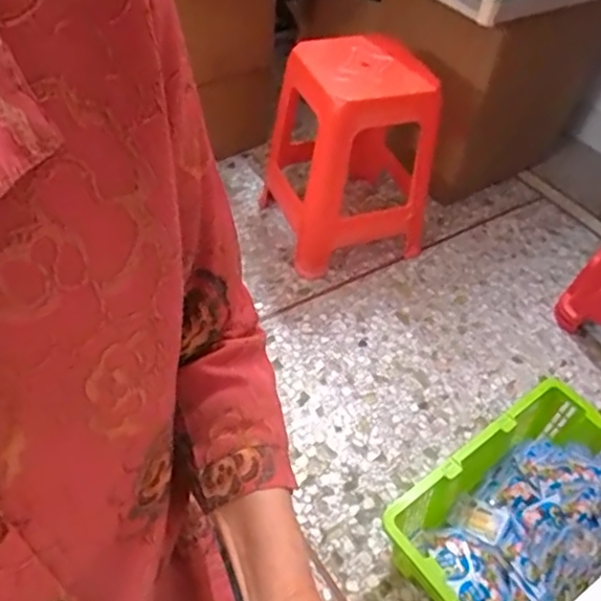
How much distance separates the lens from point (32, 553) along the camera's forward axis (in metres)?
0.263

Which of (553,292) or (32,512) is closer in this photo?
(32,512)

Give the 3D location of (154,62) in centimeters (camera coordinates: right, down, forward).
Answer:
(-5.8, -9.5, 23.6)

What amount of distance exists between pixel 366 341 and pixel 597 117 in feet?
3.194

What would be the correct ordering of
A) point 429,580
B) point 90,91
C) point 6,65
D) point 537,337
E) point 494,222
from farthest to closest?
point 494,222
point 537,337
point 429,580
point 90,91
point 6,65

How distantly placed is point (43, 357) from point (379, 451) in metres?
1.005

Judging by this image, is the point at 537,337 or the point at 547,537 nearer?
the point at 547,537

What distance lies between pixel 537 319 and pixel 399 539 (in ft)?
2.288

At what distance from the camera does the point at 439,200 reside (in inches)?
66.78

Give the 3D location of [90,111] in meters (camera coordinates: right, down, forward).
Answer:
(-0.081, -0.073, 0.229)

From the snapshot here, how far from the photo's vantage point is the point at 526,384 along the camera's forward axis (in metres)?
1.289

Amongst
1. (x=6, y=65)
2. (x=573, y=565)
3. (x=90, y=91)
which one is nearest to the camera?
(x=6, y=65)

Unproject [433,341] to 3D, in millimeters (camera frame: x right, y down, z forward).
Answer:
(307, 95, 1360)

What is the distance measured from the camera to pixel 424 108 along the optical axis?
3.929 feet

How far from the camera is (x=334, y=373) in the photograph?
128.7cm

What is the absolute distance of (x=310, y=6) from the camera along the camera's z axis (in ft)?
6.006

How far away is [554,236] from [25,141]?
1540 mm

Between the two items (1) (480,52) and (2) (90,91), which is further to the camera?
(1) (480,52)

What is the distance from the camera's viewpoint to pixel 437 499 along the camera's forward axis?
105.5cm

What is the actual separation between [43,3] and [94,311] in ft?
0.386

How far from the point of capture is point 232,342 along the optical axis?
38.2 centimetres

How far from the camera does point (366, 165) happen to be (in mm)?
1670

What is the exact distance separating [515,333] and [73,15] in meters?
1.300
